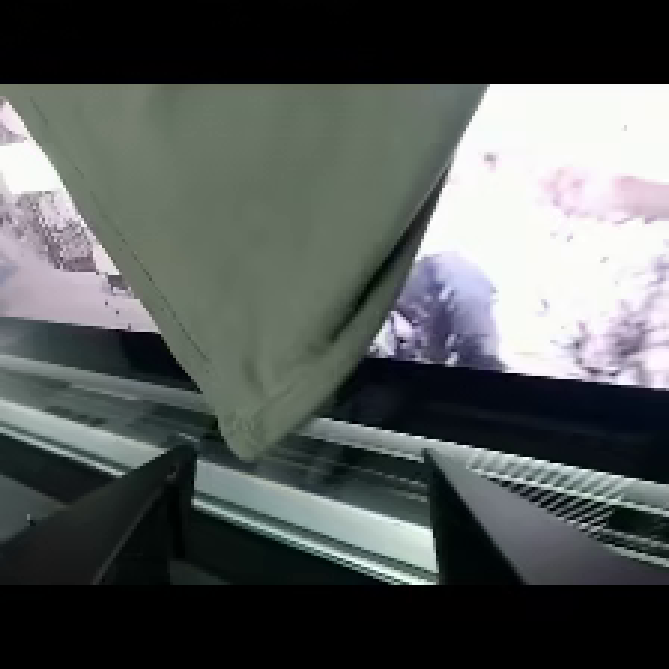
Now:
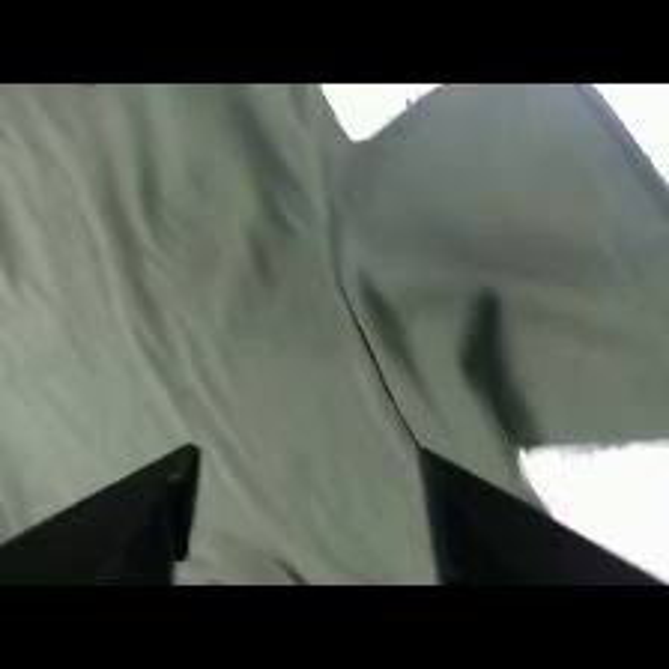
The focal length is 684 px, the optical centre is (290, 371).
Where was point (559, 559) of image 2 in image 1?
on the gripper
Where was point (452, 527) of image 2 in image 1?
on the gripper
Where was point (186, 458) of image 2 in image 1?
on the gripper
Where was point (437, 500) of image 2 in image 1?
on the gripper
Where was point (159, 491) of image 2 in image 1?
on the gripper
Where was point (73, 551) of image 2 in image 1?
on the gripper
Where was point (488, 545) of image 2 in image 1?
on the gripper
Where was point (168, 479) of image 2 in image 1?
on the gripper
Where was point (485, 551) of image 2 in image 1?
on the gripper
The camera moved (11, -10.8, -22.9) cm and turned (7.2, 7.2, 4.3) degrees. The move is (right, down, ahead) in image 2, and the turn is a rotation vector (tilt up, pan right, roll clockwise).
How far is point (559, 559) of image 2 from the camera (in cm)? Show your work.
In image 1: it moves with the camera, so can't triangulate
Depth by eye ≈ 12.8 cm
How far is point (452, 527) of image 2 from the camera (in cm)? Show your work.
In image 1: it moves with the camera, so can't triangulate
Depth by eye ≈ 16.5 cm
